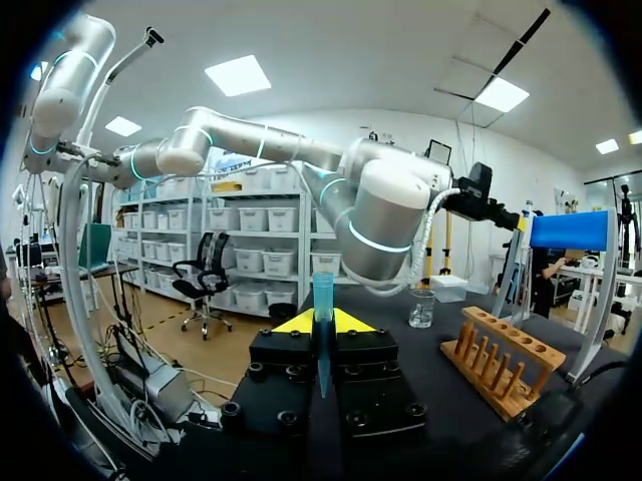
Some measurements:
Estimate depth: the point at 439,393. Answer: Approximately 20.1 cm.
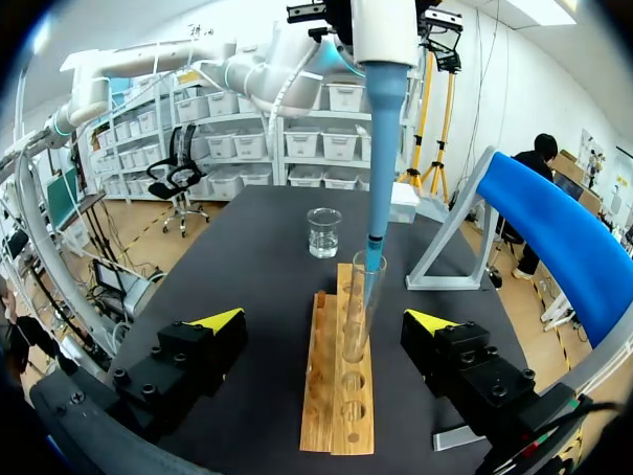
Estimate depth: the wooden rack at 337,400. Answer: Approximately 15.4 cm.
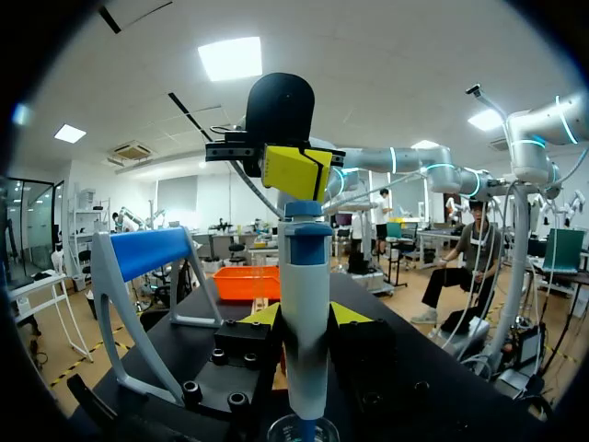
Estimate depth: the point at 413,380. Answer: Approximately 22.3 cm.
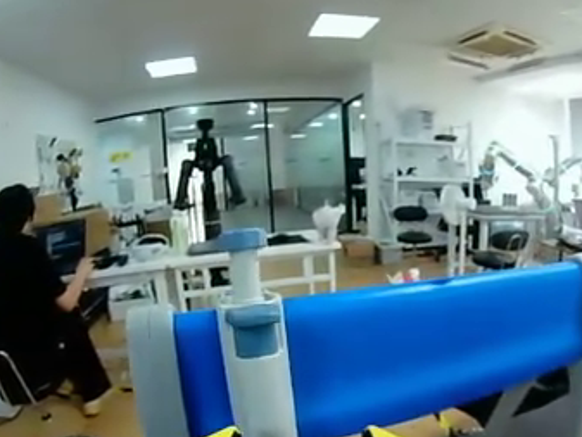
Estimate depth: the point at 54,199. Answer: Approximately 322.7 cm.
